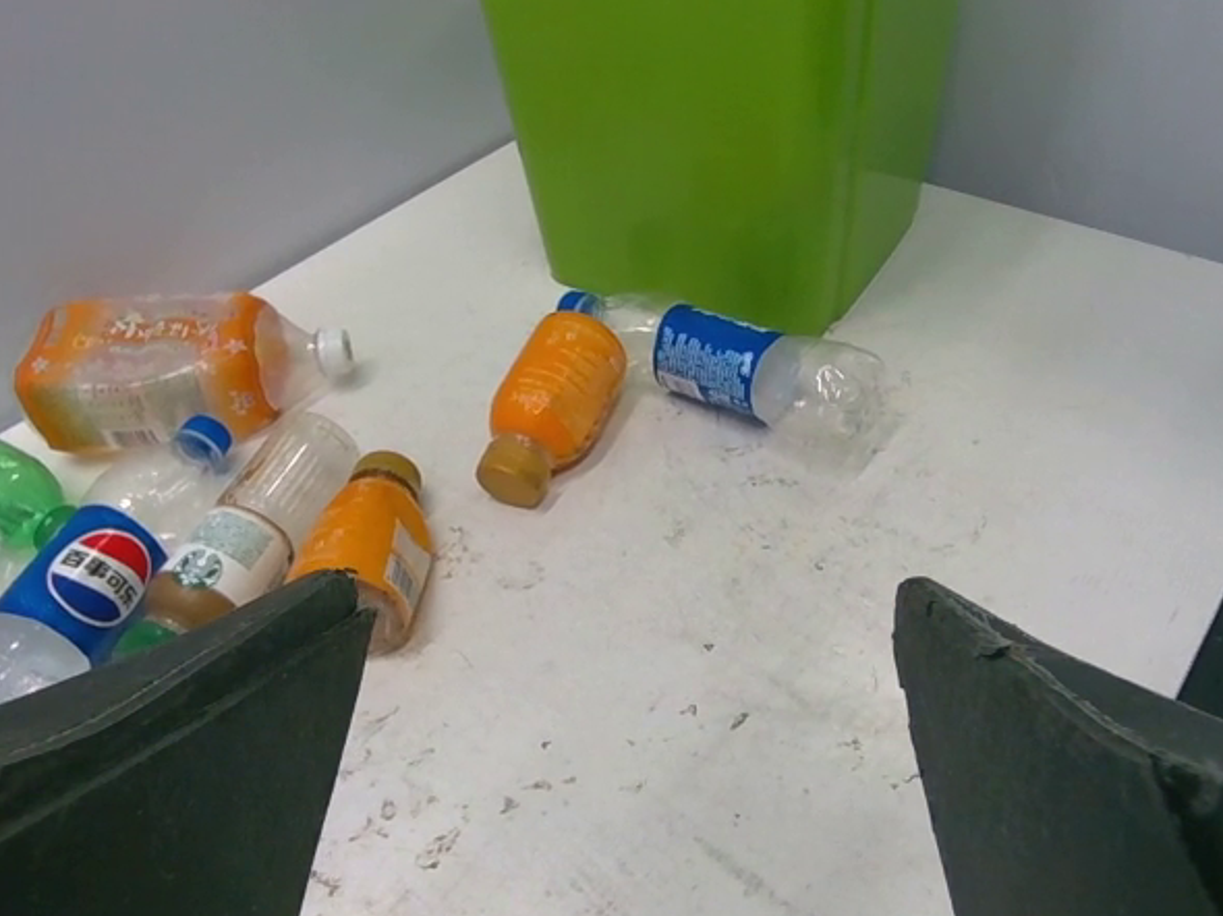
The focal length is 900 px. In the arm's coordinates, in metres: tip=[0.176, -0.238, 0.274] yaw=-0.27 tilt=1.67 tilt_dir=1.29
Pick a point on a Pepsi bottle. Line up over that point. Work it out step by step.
Pepsi bottle: pixel (63, 612)
Where the gripper would land: below the image
Offset right in the image ≈ -0.307 m
Offset up in the image ≈ 0.171 m
Image right, in the arm's axes = (cos(yaw), sin(yaw)) = (cos(-0.27), sin(-0.27)) = (0.964, -0.267)
Image up, in the arm's axes = (-sin(yaw), cos(yaw)) = (0.267, 0.964)
Move = offset right · image right + offset up · image up = -0.307 · (0.964, -0.267) + 0.171 · (0.267, 0.964) = (-0.250, 0.247) m
Goal = tip + move = (0.176, -0.238) + (-0.250, 0.247) = (-0.074, 0.009) m
Length of the move = √((-0.250)² + 0.247²) = 0.351 m
Lined up before moving (within 0.02 m)? 0.351 ≥ 0.02, so no
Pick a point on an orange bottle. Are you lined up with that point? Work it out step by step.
Orange bottle: pixel (564, 376)
Where the gripper would land: below the image
Offset right in the image ≈ -0.066 m
Offset up in the image ≈ 0.325 m
Image right, in the arm's axes = (cos(yaw), sin(yaw)) = (cos(-0.27), sin(-0.27)) = (0.964, -0.267)
Image up, in the arm's axes = (-sin(yaw), cos(yaw)) = (0.267, 0.964)
Move = offset right · image right + offset up · image up = -0.066 · (0.964, -0.267) + 0.325 · (0.267, 0.964) = (0.023, 0.331) m
Goal = tip + move = (0.176, -0.238) + (0.023, 0.331) = (0.199, 0.093) m
Length of the move = √(0.023² + 0.331²) = 0.332 m
Lined up (within 0.02 m)? 0.332 ≥ 0.02, so no
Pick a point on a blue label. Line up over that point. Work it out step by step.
Blue label: pixel (712, 349)
Where the gripper would land: below the image
Offset right in the image ≈ 0.021 m
Offset up in the image ≈ 0.345 m
Image right, in the arm's axes = (cos(yaw), sin(yaw)) = (cos(-0.27), sin(-0.27)) = (0.964, -0.267)
Image up, in the arm's axes = (-sin(yaw), cos(yaw)) = (0.267, 0.964)
Move = offset right · image right + offset up · image up = 0.021 · (0.964, -0.267) + 0.345 · (0.267, 0.964) = (0.112, 0.327) m
Goal = tip + move = (0.176, -0.238) + (0.112, 0.327) = (0.288, 0.089) m
Length of the move = √(0.112² + 0.327²) = 0.346 m
Lined up before moving (within 0.02 m)? 0.346 ≥ 0.02, so no
